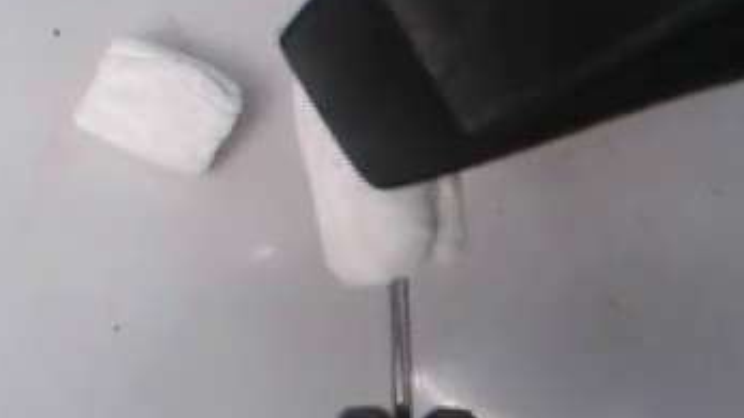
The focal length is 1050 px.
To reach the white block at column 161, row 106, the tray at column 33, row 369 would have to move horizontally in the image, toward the right.
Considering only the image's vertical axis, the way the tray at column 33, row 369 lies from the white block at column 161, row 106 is down.
